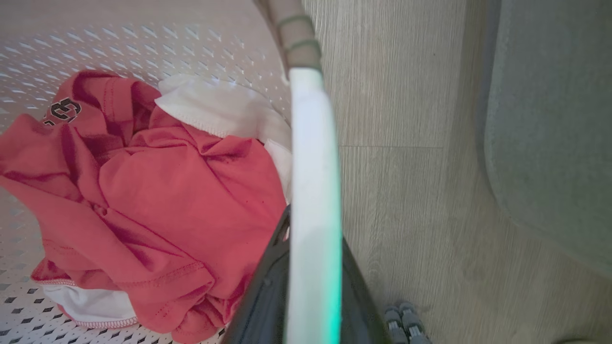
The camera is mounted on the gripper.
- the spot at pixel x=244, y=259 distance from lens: 17.7 cm
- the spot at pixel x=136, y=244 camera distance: 16.8 cm
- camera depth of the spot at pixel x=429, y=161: 32.6 cm
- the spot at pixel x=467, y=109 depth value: 31.1 cm
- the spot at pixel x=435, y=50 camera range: 30.8 cm
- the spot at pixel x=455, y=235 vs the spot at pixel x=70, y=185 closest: the spot at pixel x=70, y=185
